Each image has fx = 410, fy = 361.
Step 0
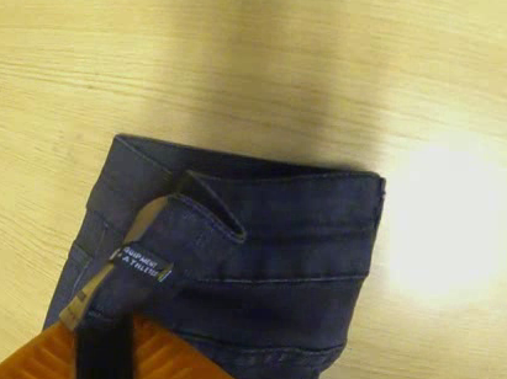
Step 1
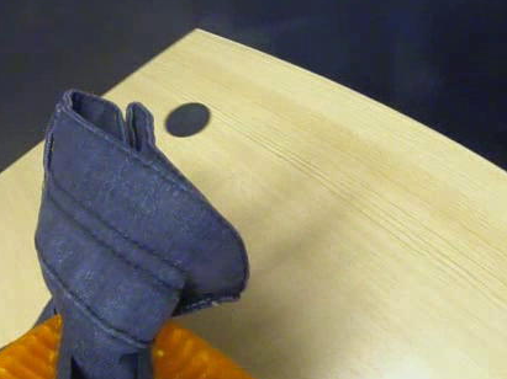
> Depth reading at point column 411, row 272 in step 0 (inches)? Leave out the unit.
7.7
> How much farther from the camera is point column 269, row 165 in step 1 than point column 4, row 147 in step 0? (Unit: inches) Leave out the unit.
5.5
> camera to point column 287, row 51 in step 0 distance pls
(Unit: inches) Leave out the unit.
8.1
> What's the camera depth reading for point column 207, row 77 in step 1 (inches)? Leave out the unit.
19.0
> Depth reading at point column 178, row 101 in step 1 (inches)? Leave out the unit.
18.2
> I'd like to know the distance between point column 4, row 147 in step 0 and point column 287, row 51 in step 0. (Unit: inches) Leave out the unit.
8.2
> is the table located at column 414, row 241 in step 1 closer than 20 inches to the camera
yes
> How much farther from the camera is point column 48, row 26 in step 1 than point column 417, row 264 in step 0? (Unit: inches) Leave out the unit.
6.3
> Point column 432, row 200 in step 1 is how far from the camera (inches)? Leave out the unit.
13.1
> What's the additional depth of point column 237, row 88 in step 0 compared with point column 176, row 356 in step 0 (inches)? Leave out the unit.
3.9
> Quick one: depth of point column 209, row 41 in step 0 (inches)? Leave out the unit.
8.4
